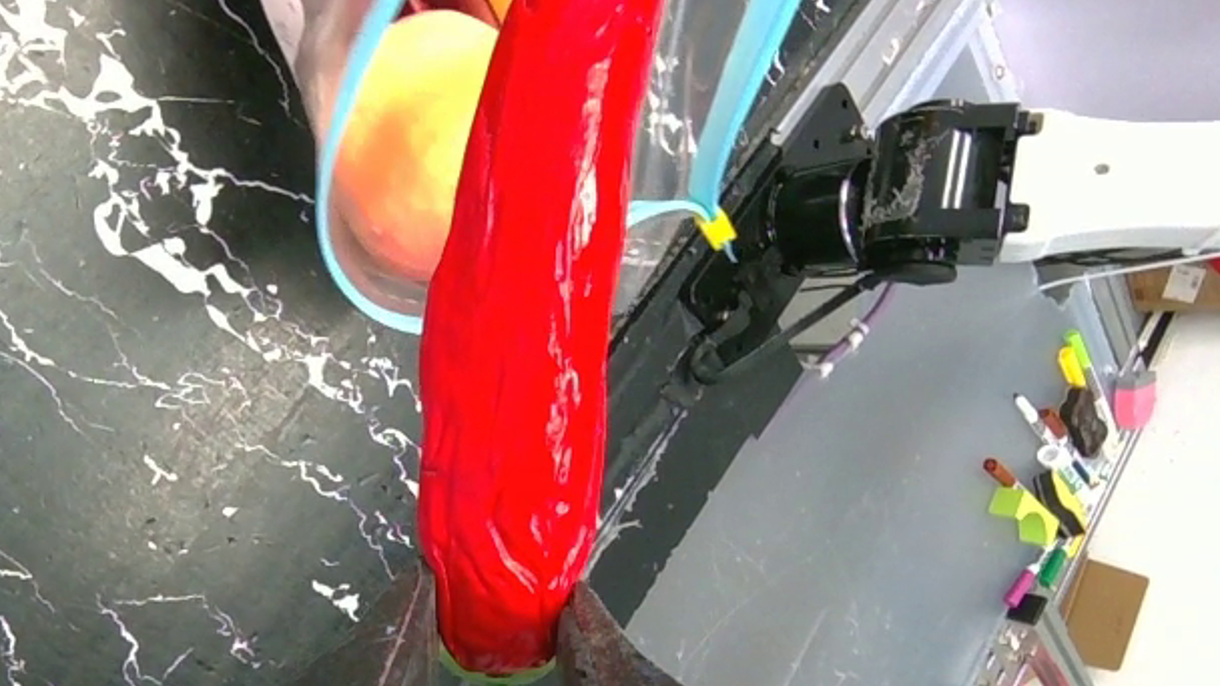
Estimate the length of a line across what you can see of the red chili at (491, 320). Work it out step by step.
Physical span ≈ 2.8 cm
Opposite edges: (426, 312), (611, 335)
Span in pixels = √((611 - 426)² + (335 - 312)²) = 186 px
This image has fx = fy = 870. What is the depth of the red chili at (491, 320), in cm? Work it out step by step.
Depth = focal length × physical span / span in pixels = 870 × 2.8 / 186 = 13.1 cm
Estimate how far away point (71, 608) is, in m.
0.34
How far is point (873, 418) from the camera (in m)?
0.64
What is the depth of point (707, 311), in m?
0.52
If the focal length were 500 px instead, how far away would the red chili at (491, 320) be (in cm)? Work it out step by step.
Depth = focal length × physical span / span in pixels = 500 × 2.8 / 186 = 7.5 cm
